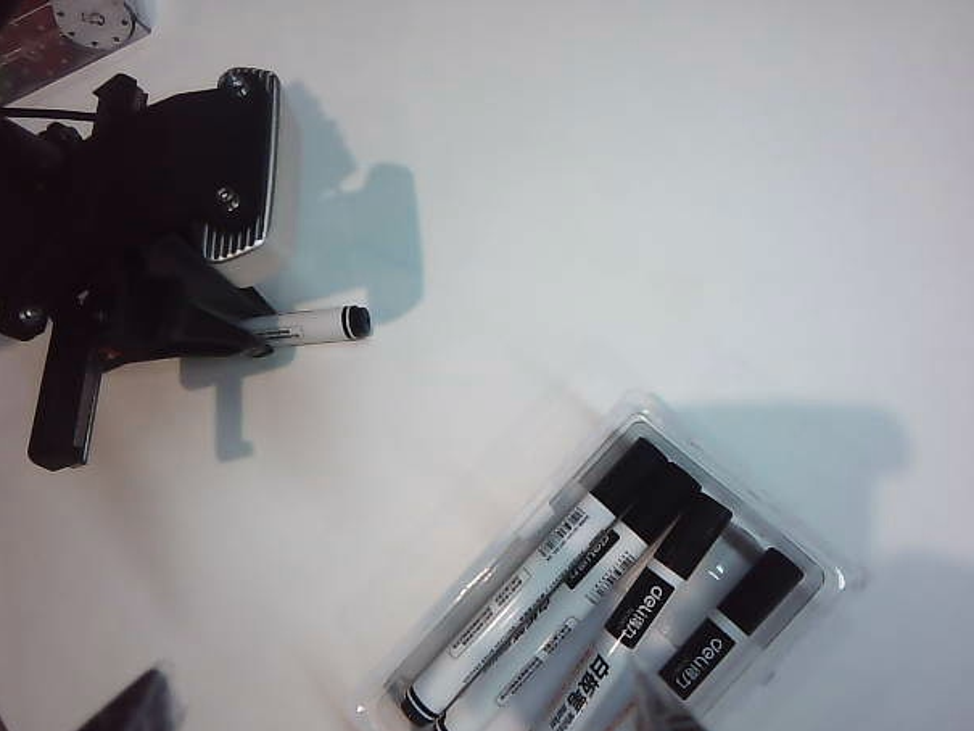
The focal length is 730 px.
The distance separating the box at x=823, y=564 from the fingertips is two hundred thirty-four millimetres.
